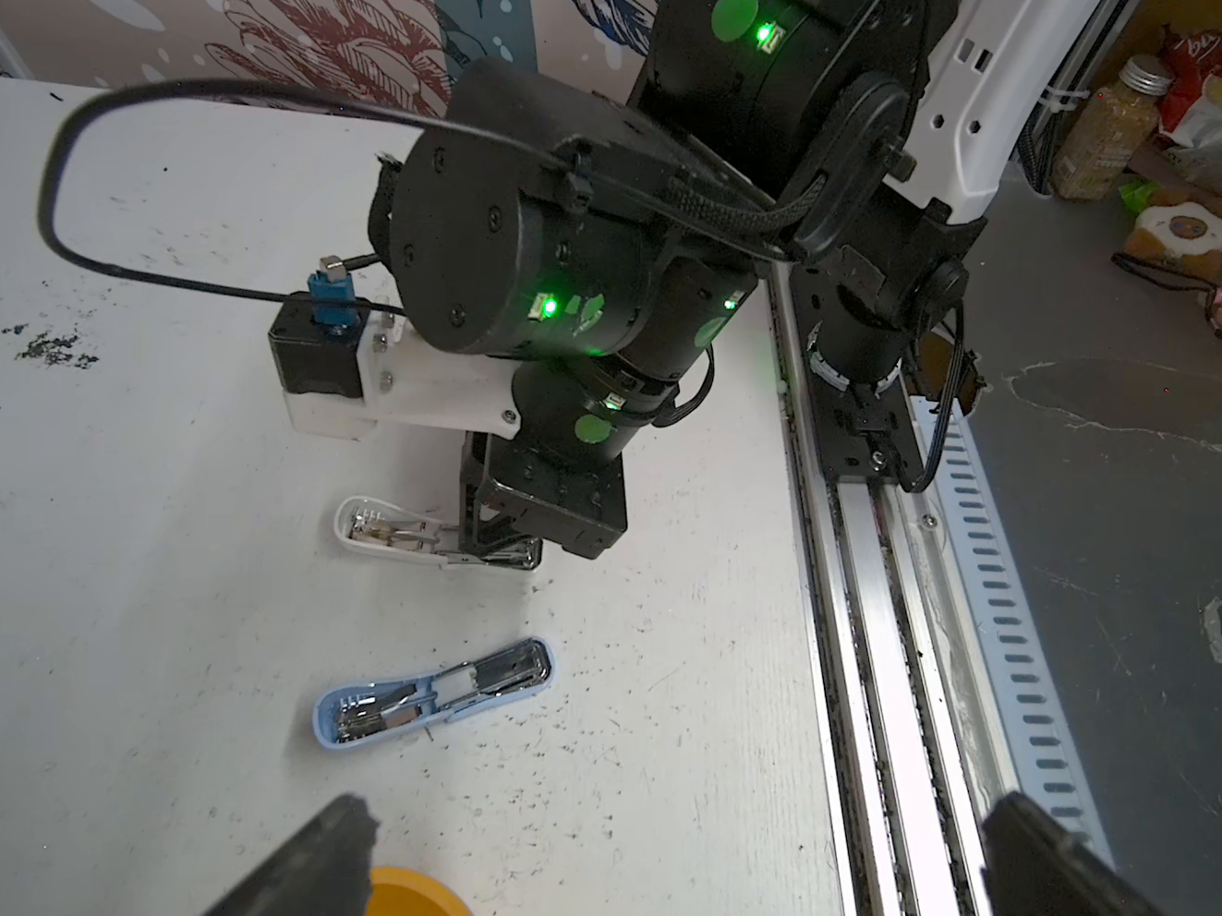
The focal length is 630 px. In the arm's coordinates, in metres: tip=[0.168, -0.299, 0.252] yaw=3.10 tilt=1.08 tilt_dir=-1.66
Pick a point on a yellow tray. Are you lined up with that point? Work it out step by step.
Yellow tray: at (418, 913)
Spot straight below the gripper: (627, 899)
Offset right in the picture ≈ -0.082 m
Offset up in the picture ≈ -0.005 m
Picture right, in the arm's axes = (cos(yaw), sin(yaw)) = (cos(3.10), sin(3.10)) = (-0.999, 0.042)
Picture up, in the arm's axes = (-sin(yaw), cos(yaw)) = (-0.042, -0.999)
Move = offset right · picture right + offset up · picture up = -0.082 · (-0.999, 0.042) + (-0.005) · (-0.042, -0.999) = (0.082, 0.002) m
New position = tip + move = (0.168, -0.299) + (0.082, 0.002) = (0.250, -0.297) m
Length of the move = √(0.082² + 0.002²) = 0.082 m
Lined up (within 0.02 m)? 0.082 ≥ 0.02, so no
